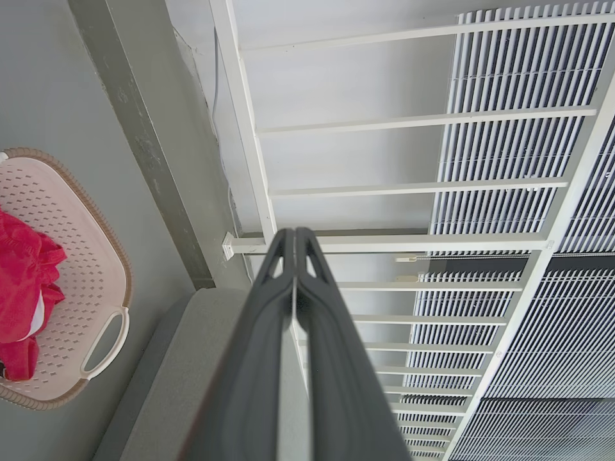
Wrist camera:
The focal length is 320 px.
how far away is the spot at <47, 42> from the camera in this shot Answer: 45.4 cm
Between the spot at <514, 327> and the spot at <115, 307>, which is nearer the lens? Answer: the spot at <115, 307>
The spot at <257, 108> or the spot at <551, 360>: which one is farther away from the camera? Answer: the spot at <551, 360>
